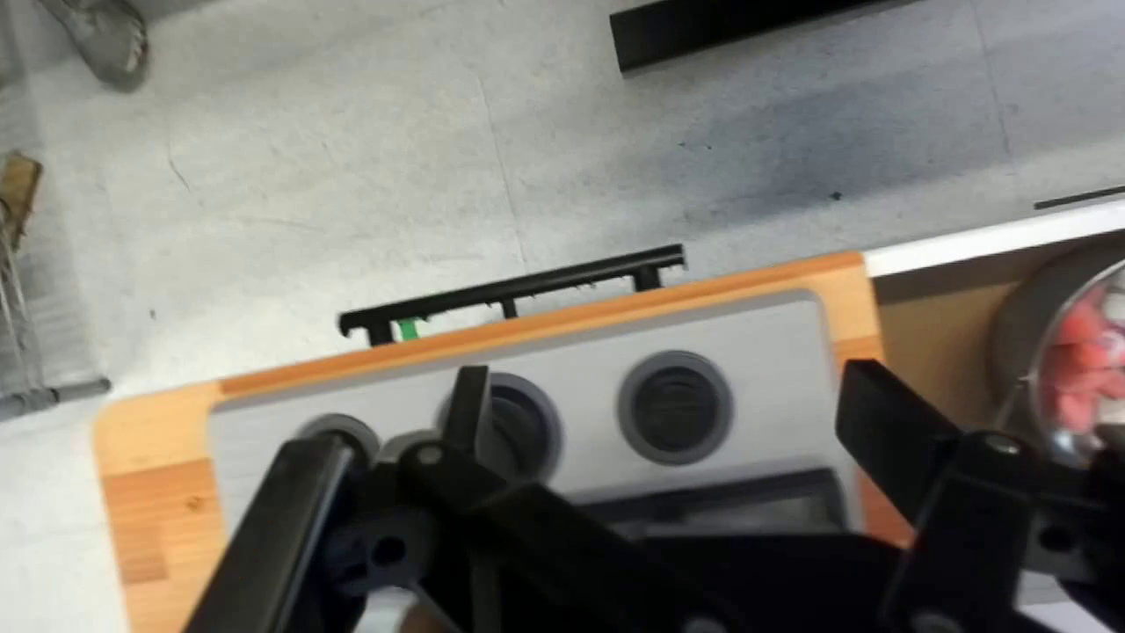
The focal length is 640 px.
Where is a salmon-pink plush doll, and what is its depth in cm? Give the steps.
Pixel: (1084, 374)
Edge pixels: (1084, 296), (1084, 432)
Apparent size = 432 - 296 = 136 px
Real size ≈ 6.5 cm
Depth = focal length * real size / apparent size = 640 * 6.5 / 136 = 30.6 cm
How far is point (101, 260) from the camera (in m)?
1.006
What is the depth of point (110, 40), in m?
0.975
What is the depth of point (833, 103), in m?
0.816
